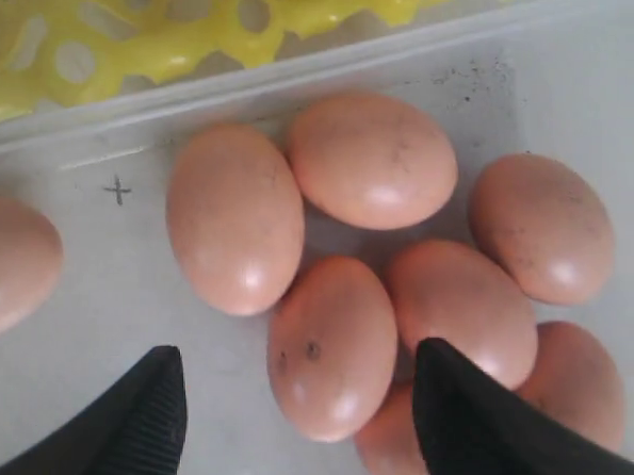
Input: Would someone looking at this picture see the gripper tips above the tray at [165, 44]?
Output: No.
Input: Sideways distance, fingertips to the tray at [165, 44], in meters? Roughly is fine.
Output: Left: 0.04 m.
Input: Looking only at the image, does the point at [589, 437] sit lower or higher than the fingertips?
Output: Lower.
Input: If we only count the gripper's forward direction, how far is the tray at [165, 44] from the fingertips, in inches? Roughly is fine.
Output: 2 in.
